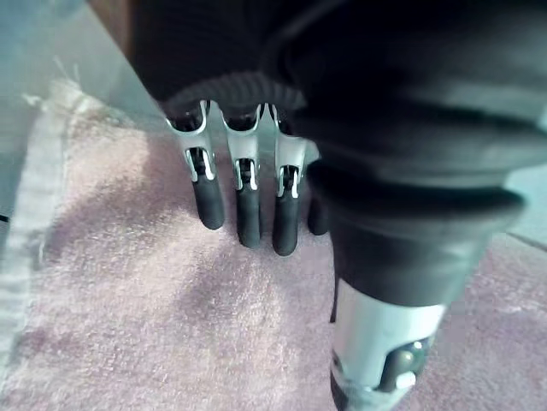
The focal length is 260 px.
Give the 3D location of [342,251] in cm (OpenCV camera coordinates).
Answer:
(1.5, 0.9, 6.2)

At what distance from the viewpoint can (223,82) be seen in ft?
0.269

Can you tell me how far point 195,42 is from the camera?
71mm

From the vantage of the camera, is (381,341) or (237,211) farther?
(237,211)

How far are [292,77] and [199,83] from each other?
0.040 meters

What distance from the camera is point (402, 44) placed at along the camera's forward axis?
4.4cm

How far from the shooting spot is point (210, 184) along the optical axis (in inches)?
5.65

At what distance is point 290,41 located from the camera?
2.10 inches

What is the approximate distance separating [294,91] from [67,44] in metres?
0.139

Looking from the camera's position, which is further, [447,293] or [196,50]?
[196,50]

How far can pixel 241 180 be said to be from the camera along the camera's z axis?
0.141 m

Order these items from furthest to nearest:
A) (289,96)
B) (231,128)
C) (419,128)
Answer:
(231,128) → (289,96) → (419,128)

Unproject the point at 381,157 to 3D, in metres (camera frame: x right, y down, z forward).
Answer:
(0.017, -0.010, 0.044)

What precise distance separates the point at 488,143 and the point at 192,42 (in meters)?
0.074

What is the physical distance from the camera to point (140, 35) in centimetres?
7.1

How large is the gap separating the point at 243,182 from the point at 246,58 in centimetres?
7.8

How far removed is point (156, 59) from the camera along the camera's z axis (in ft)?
0.250

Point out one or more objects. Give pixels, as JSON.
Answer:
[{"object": "pink cloth", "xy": [172, 325]}]
